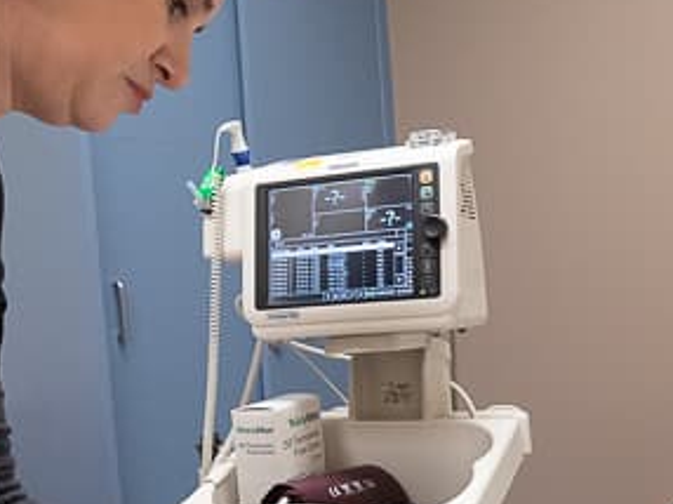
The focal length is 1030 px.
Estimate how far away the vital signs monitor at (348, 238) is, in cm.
139.5
